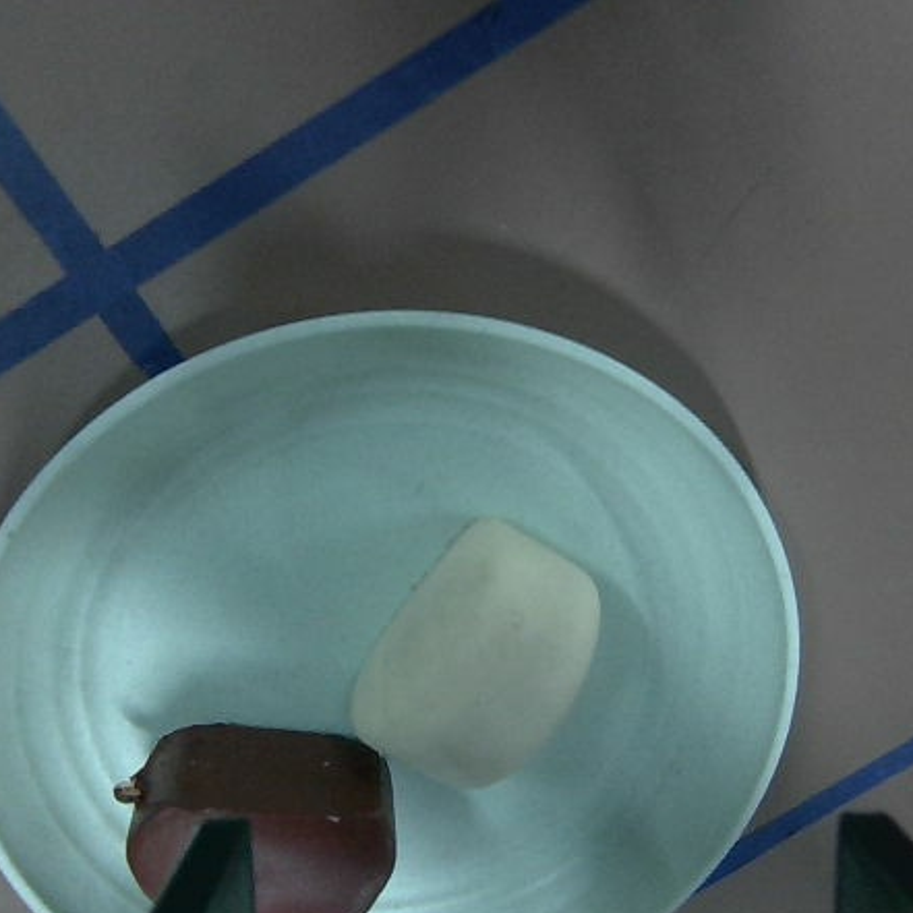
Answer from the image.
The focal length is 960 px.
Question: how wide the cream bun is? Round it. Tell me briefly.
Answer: Close to 5 cm.

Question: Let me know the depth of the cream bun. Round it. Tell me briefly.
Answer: 23 cm or so.

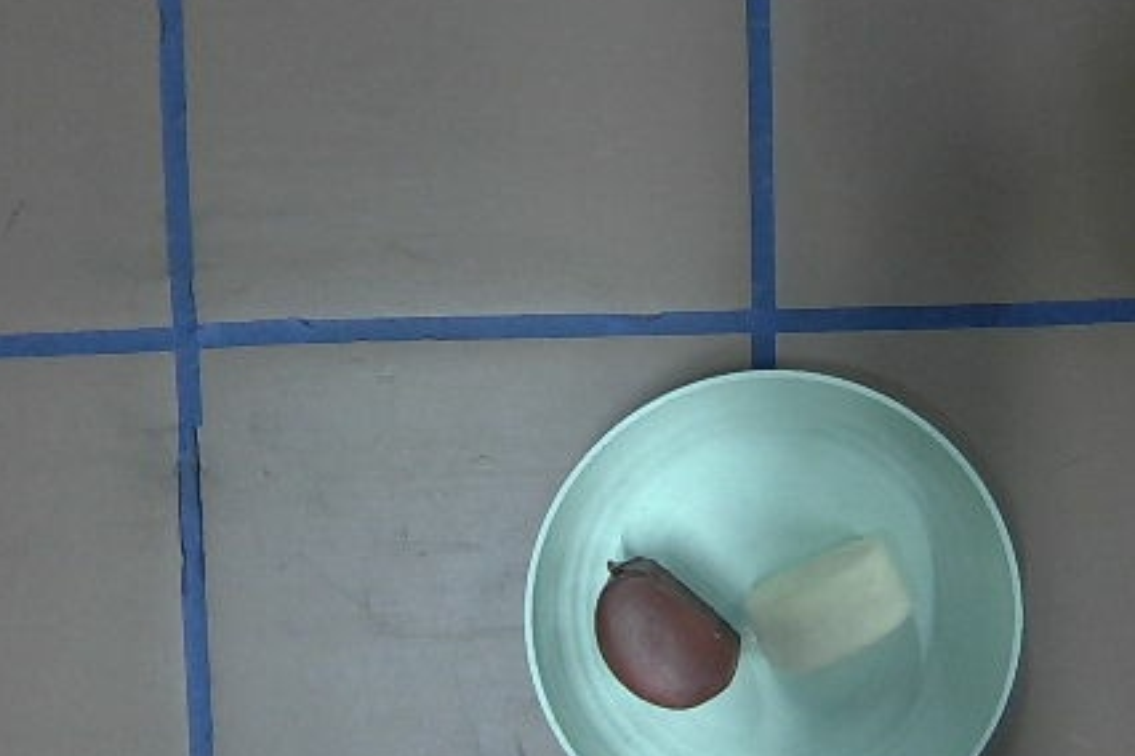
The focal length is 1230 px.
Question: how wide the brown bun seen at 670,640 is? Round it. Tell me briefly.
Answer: Close to 6 cm.

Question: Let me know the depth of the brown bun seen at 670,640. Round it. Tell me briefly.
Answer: 48 cm or so.

